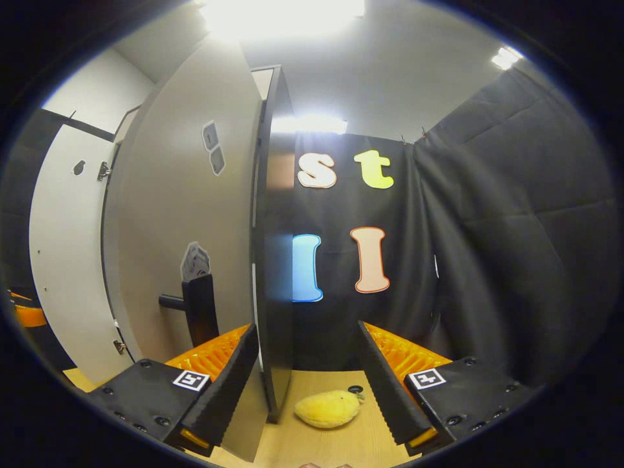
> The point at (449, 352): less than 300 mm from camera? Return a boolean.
false
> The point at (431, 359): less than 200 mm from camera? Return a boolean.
true
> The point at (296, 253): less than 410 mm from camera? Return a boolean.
false
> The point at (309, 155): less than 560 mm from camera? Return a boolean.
false
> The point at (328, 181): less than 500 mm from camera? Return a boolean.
false
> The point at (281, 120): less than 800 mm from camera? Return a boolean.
true
